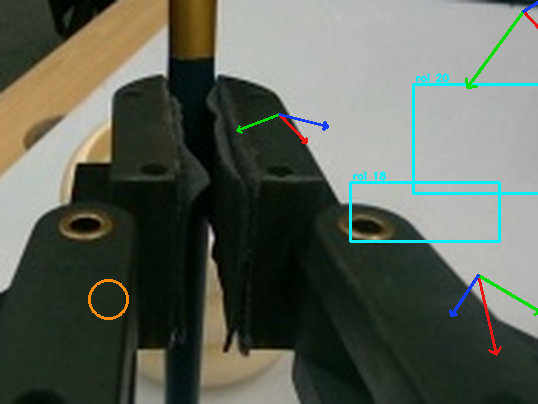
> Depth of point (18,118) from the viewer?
46.9 centimeters
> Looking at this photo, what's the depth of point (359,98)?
44.1 centimeters
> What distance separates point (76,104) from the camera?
47.8 centimeters
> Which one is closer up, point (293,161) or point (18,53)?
Point (293,161)
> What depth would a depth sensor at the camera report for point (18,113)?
47.3 centimeters
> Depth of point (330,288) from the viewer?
7.5 centimeters
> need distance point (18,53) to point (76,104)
147.6 centimeters
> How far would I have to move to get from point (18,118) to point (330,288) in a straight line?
45.1 centimeters
